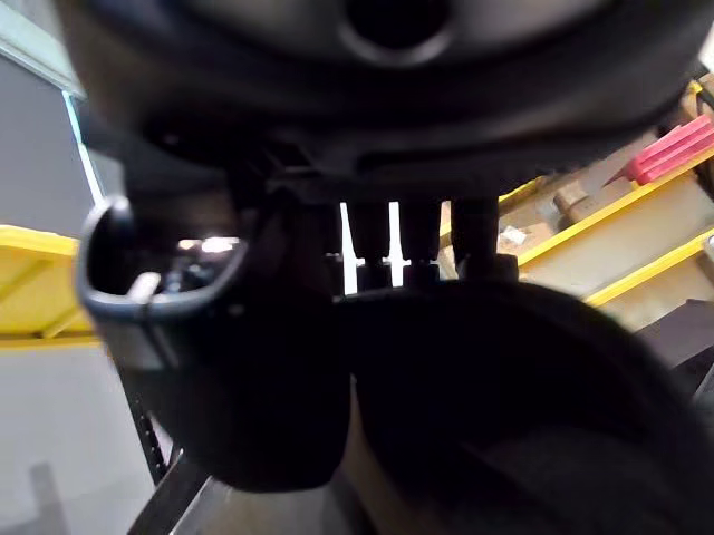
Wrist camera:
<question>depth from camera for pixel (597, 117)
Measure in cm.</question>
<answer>approx. 5.3 centimetres</answer>
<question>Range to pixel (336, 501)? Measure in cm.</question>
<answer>approx. 7.4 centimetres</answer>
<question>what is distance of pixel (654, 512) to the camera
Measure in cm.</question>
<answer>approx. 5.2 centimetres</answer>
